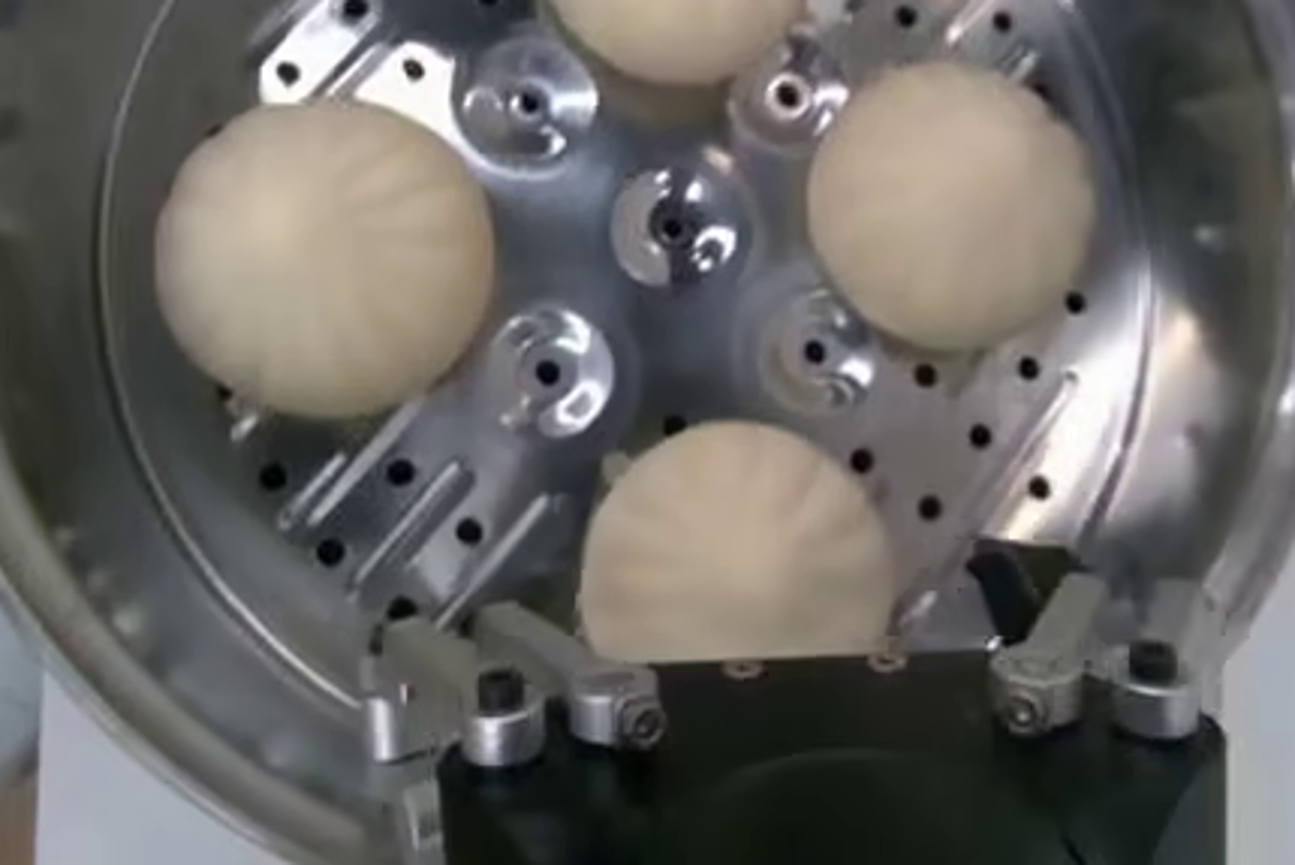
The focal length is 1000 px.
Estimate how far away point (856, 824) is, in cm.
12.6
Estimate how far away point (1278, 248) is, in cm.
22.7
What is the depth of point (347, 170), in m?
0.21
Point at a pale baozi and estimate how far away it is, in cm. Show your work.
Position in the image: (329, 221)
Edges: (158, 259), (492, 259)
Apparent size = 492 - 158 = 334 px
Physical size ≈ 7.0 cm
Distance from the camera = focal length × physical size / apparent size = 1000 × 7.0 / 334 = 21.0 cm
